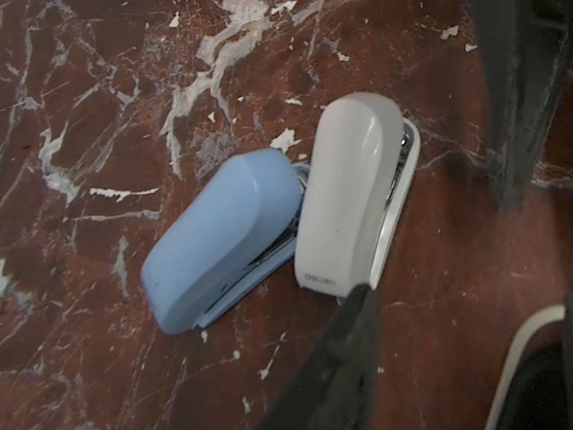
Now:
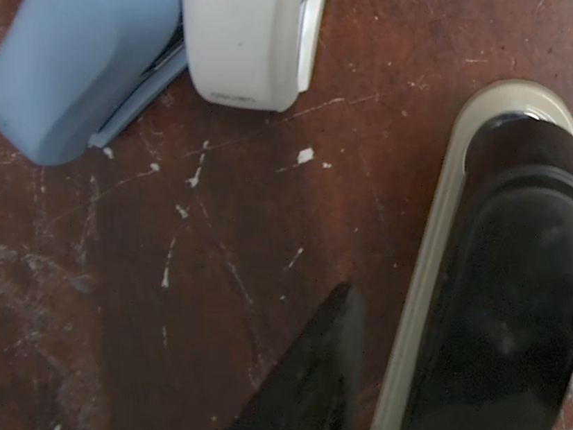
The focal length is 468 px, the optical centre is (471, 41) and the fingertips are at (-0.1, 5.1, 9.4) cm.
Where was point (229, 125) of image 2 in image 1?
[306, 319]
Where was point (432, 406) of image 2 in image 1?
out of view
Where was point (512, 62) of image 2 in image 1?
[552, 279]
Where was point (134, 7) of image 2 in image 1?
[271, 200]
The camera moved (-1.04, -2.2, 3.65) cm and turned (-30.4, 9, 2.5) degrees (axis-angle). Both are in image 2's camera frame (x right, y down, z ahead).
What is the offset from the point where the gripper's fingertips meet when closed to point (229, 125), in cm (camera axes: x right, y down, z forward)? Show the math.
Match in image 1: (306, 319)
Lens distortion: small, but non-square pixels can throw off triangulation
Depth by eye ≈ 14.0 cm
Right of the camera ≈ -7.2 cm
Down from the camera ≈ 2.3 cm
Offset = (right, down, depth) - fingertips = (-7.2, 2.3, 14.0) - (-0.1, 5.1, 9.4) = (-7.1, -2.8, 4.6) cm
Between the fingers? no
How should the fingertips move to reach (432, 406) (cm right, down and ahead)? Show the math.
Match in image 1: out of view, so can't triangulate
Depth by eye ≈ 8.4 cm
Right of the camera ≈ -0.7 cm
Down from the camera ≈ 6.2 cm
Offset = (right, down, depth) - fingertips = (-0.7, 6.2, 8.4) - (-0.1, 5.1, 9.4) = (-0.6, 1.1, -1.0) cm
Between the fingers? yes
